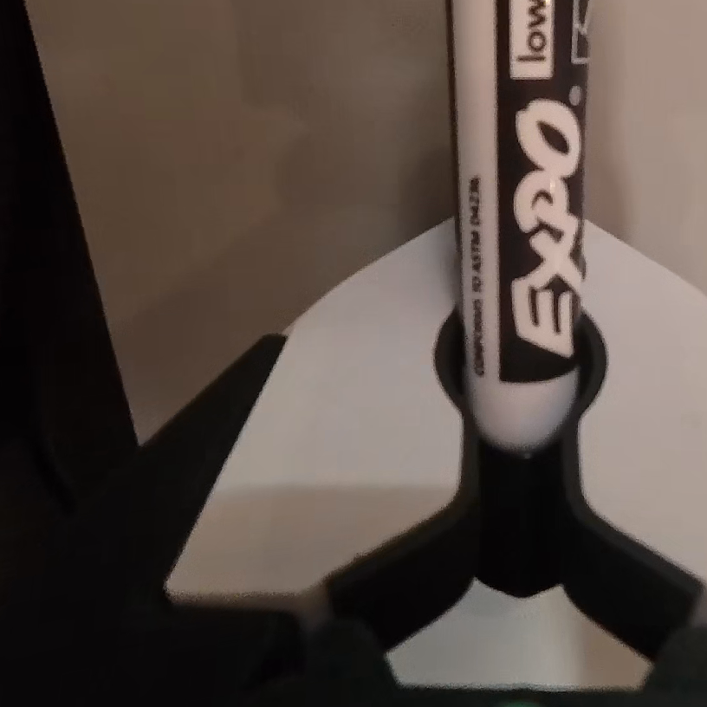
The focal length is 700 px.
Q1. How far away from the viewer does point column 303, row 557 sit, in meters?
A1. About 0.074 meters from the camera.

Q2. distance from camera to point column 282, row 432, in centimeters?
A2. Approximately 8.7 centimeters.

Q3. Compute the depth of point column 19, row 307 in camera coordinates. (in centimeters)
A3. Roughly 20.0 centimeters.

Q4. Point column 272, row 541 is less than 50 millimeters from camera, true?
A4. No.

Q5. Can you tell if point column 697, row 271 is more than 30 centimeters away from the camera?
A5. No.

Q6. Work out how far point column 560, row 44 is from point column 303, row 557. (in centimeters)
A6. I'd say 6.1 centimeters.

